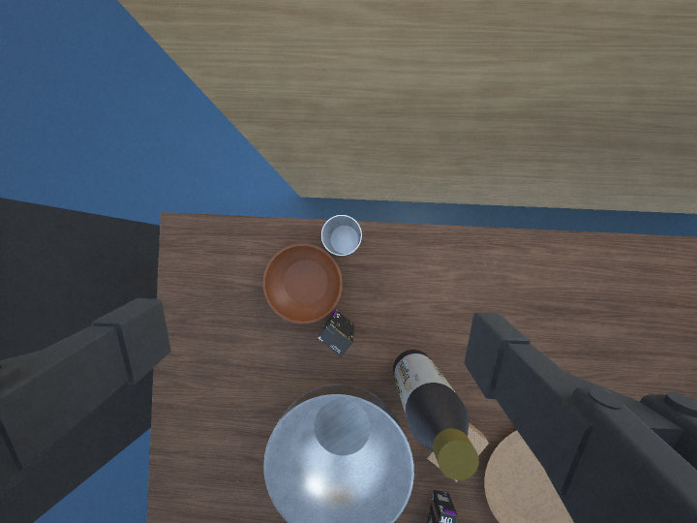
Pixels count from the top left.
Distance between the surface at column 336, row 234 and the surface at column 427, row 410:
8.7 in
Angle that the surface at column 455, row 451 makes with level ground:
0 deg
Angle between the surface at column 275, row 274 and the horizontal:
44 deg
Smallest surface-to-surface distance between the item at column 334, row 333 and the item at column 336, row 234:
2.9 in
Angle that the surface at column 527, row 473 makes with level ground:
0 deg
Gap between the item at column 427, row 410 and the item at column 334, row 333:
2.9 in
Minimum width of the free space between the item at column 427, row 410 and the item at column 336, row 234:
5.9 in
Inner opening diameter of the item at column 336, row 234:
1.7 in
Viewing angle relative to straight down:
2 deg
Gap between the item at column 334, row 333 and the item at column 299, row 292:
0.2 in
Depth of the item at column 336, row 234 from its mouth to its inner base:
2.4 in
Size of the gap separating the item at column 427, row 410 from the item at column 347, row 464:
0.6 in
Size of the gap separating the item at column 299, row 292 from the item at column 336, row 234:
0.2 in
